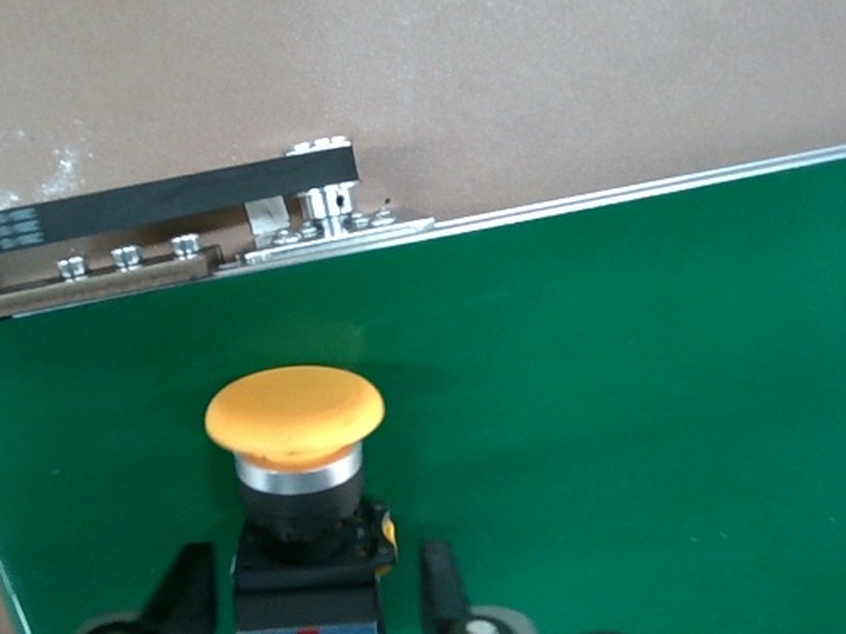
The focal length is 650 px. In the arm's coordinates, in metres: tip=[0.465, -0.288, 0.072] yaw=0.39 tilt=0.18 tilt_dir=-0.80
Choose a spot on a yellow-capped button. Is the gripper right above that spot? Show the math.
Yellow-capped button: pixel (300, 550)
Where the gripper would land: (317, 576)
Error right in the image ≈ -0.004 m
Error up in the image ≈ 0.018 m
Image right, in the arm's axes = (cos(yaw), sin(yaw)) = (cos(0.39), sin(0.39)) = (0.925, 0.380)
Image up, in the arm's axes = (-sin(yaw), cos(yaw)) = (-0.380, 0.925)
Move = error right × image right + error up × image up = -0.004 × (0.925, 0.380) + 0.018 × (-0.380, 0.925) = (-0.011, 0.015) m
New position = tip + move = (0.465, -0.288) + (-0.011, 0.015) = (0.454, -0.273) m
Length of the move = √((-0.011)² + 0.015²) = 0.019 m
Lined up (within 0.02 m)? 0.019 < 0.02, so yes
